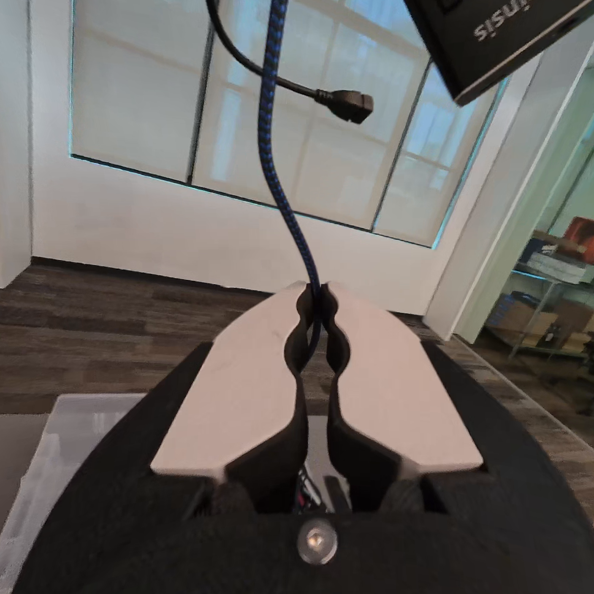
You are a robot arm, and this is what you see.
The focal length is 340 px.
how far the point at x=475, y=208 from the black connector @ x=348, y=101
Use feet.

roughly 11 feet

How far from the camera would you say the point at x=538, y=435 is? Use feet.

Approximately 7 feet.

The point at x=543, y=313 is how far from the camera? Use feet.

The depth is 10 feet.

In this image, is the black connector @ x=348, y=101 over 0.3 feet away from the camera? Yes or no?

yes

